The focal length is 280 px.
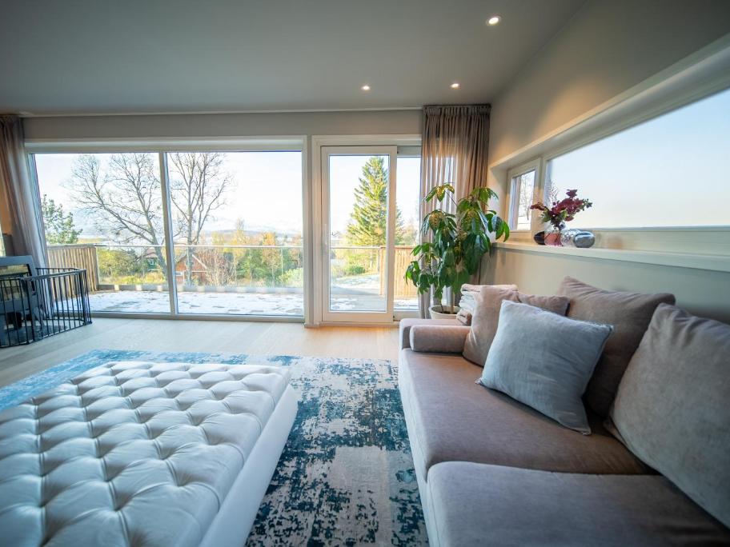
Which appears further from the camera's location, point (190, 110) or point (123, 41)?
point (190, 110)

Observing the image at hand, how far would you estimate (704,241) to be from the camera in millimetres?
1302

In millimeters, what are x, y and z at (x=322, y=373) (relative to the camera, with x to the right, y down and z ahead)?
(-366, 843, 2336)

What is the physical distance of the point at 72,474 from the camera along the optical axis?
0.84 meters

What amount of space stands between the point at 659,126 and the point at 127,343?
14.8ft

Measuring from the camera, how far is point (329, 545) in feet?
3.48

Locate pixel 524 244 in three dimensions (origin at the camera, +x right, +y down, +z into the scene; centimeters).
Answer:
(137, -26, 251)

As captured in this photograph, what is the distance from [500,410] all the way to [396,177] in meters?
2.83

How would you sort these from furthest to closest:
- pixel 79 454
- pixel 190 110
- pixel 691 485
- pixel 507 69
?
pixel 190 110 > pixel 507 69 > pixel 79 454 > pixel 691 485

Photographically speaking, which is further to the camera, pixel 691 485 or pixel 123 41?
pixel 123 41

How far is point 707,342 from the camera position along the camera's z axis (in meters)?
0.87

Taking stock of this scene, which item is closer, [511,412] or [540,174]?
[511,412]

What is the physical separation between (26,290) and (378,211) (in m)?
4.06

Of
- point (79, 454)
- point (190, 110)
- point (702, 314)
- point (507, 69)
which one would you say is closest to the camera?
point (79, 454)

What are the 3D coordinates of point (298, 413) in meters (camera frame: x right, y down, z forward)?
(-0.45, 0.92, 1.83)

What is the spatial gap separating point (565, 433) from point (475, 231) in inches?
76.8

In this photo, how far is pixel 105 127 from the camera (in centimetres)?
326

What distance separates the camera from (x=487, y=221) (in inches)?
109

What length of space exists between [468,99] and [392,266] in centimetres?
199

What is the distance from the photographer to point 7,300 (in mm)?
2763

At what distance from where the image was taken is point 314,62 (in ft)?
7.63

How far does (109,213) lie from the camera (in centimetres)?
376

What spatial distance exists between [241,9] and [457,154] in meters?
2.36
